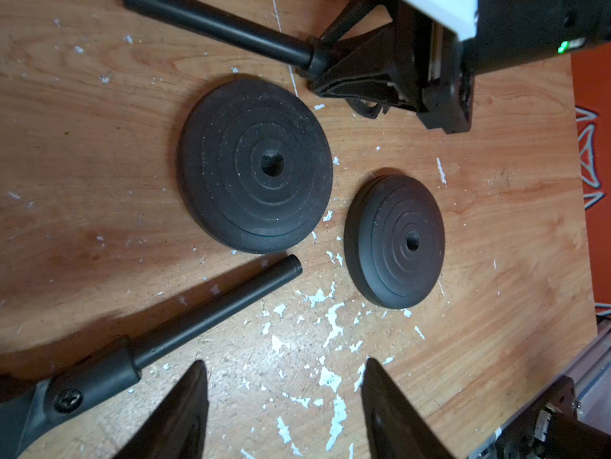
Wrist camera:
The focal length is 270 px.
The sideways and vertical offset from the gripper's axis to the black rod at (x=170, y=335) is 64mm to the left and 33mm down.
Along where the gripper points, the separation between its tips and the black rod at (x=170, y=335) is 44mm.
